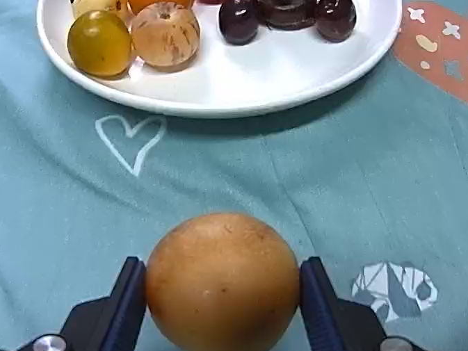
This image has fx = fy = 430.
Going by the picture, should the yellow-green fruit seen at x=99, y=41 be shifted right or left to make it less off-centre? right
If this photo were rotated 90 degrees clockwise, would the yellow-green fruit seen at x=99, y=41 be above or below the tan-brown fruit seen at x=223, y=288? above
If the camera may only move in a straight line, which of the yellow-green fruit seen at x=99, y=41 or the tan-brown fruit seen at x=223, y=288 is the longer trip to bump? the yellow-green fruit
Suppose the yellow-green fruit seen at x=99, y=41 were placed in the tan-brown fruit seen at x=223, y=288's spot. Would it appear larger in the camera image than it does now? yes
